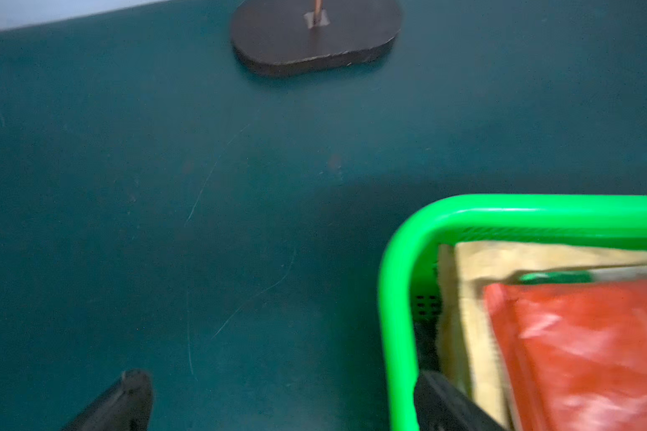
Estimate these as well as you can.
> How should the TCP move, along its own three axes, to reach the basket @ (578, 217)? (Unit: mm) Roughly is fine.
Should be 193 millimetres to the right, 12 millimetres up and 104 millimetres forward.
